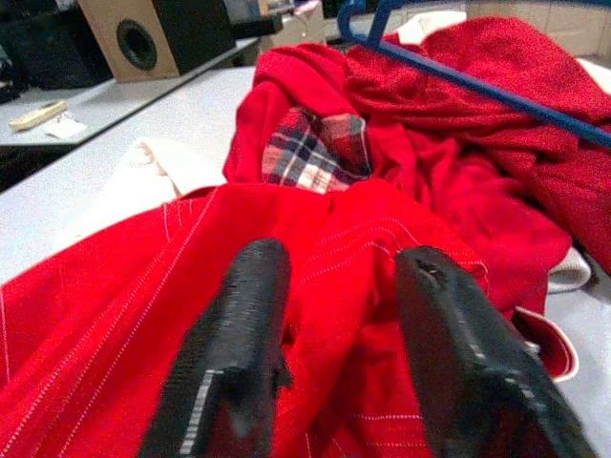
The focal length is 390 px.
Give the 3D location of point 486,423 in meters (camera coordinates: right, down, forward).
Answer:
(0.027, 0.029, 0.059)

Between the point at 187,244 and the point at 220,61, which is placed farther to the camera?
the point at 220,61

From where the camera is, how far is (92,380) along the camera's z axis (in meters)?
0.121

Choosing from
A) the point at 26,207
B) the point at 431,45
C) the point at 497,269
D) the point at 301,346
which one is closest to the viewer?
the point at 301,346

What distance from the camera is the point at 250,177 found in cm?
28.4

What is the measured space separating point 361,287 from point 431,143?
16.3cm

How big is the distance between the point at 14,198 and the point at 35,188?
27 millimetres

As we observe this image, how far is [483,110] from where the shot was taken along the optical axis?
0.245 metres

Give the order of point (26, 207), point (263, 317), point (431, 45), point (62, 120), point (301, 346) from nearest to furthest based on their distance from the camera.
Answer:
point (263, 317)
point (301, 346)
point (431, 45)
point (26, 207)
point (62, 120)

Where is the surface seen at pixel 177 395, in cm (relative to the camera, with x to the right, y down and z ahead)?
(-1.9, 2.4, 5.7)

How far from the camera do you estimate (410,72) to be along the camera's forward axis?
26.7 centimetres

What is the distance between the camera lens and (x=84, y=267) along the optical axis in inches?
7.17

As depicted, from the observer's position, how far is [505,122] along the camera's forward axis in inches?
9.51

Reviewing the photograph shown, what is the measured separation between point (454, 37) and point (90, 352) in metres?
0.366

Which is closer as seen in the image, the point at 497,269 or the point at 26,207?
the point at 497,269

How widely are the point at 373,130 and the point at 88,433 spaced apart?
22.4 cm

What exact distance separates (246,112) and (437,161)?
0.150 metres

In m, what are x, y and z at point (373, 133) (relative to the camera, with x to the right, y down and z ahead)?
(0.044, -0.065, 0.263)

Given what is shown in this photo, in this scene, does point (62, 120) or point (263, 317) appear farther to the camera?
point (62, 120)

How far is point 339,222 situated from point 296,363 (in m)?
0.063

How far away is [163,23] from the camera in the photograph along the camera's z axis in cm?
86.1

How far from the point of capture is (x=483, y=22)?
0.341 m

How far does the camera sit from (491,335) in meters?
0.062
